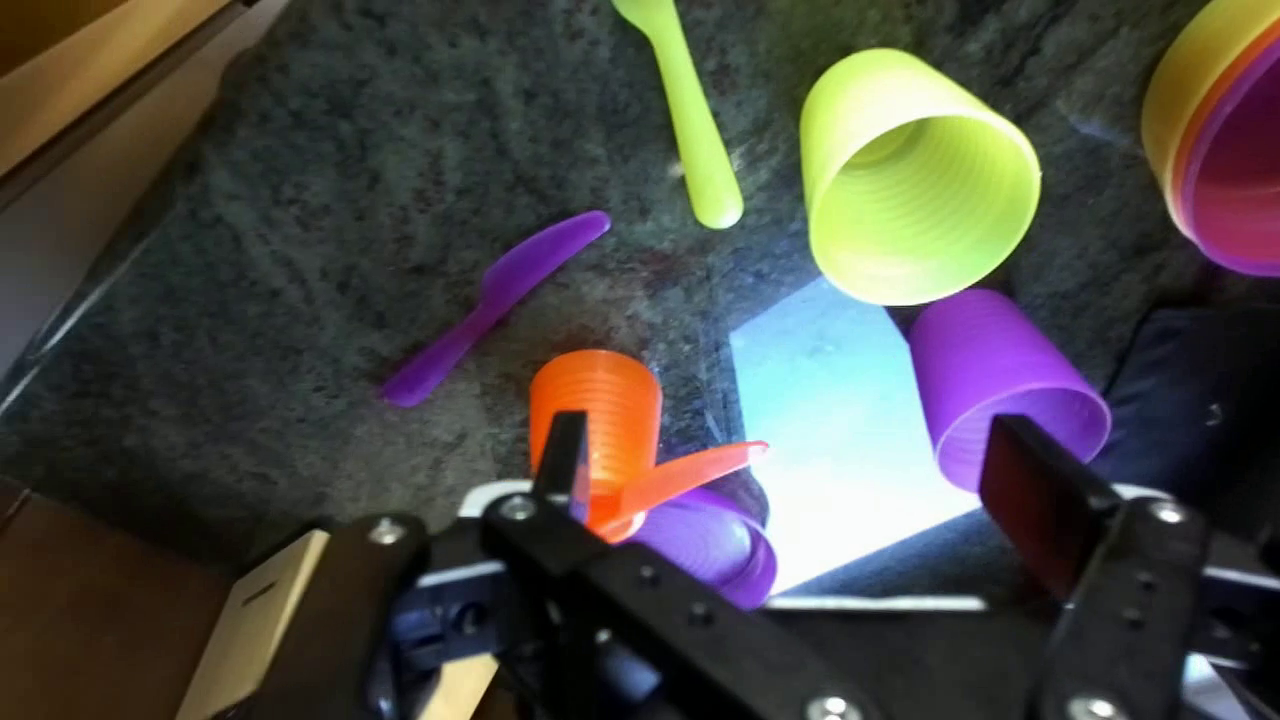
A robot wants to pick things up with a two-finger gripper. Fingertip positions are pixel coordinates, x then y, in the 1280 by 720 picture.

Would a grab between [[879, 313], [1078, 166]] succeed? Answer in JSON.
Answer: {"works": false, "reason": "slips"}

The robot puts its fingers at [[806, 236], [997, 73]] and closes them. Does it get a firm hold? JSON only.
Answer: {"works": true}

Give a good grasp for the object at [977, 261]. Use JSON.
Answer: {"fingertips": [[784, 216], [1006, 89]]}

